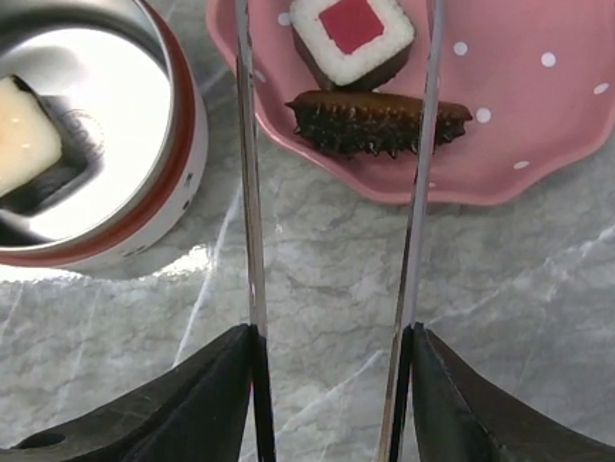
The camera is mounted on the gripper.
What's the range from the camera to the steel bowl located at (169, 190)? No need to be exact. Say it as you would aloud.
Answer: Eight inches.
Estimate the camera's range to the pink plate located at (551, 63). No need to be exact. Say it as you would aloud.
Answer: Ten inches.
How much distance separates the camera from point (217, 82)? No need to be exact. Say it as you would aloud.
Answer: Ten inches.
